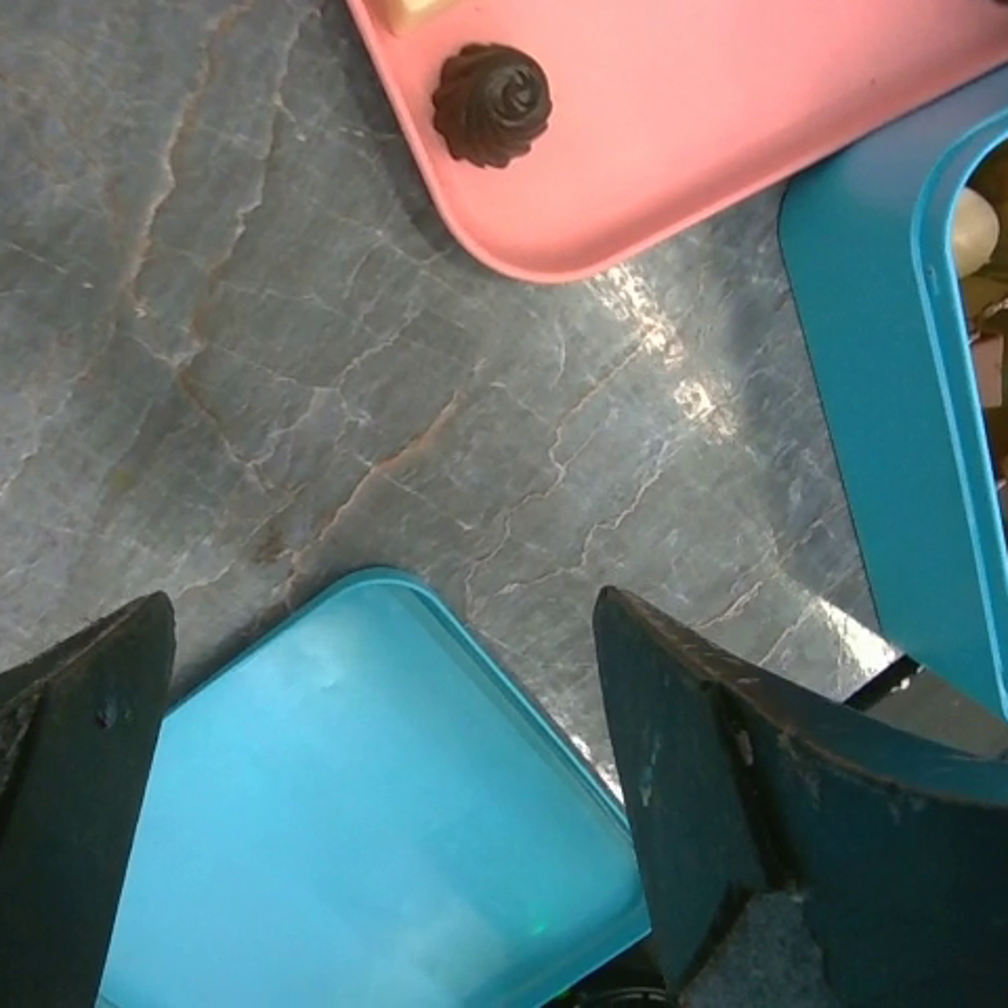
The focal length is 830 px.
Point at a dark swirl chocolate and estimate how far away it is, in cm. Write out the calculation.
Pixel: (492, 101)
Edges: (433, 105), (551, 105)
Apparent size = 551 - 433 = 118 px
Real size ≈ 2.9 cm
Distance from the camera = focal length * real size / apparent size = 830 * 2.9 / 118 = 20.4 cm
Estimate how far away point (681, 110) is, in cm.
21.8
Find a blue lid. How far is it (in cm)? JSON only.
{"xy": [381, 841], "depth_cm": 28.4}
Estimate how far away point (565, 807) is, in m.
0.293
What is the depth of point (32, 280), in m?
0.209
